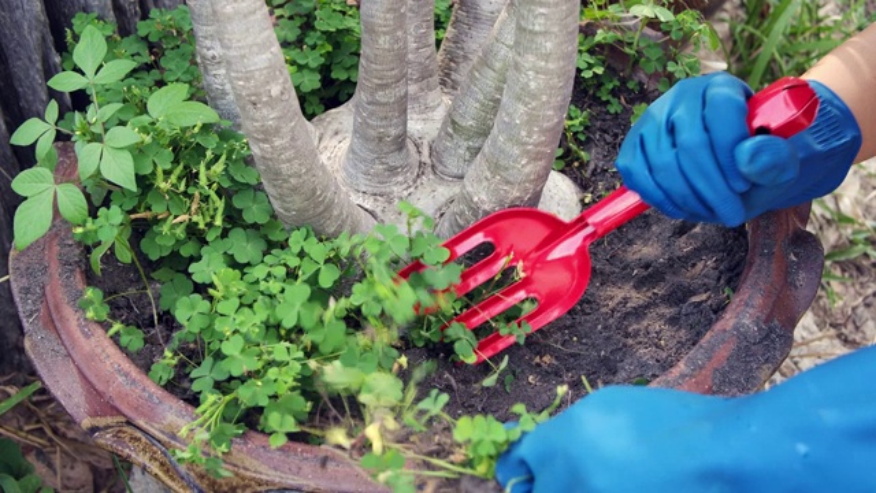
The overall length of the red tool handle at pixel 760,121 works out to 4.9 inches.
The overall length of the broad green leaf at pixel 33,218 works out to 1.2 inches.
The depth at the red tool handle at pixel 760,121 is 28.5 inches.
The real width of the broad green leaf at pixel 33,218 is roughly 0.7 inches.
The blue gardening glove at pixel 731,160 sits 28.2 inches from the camera.
The Euclidean distance from the broad green leaf at pixel 33,218 to the red tool handle at pixel 760,121 measures 13.9 inches.
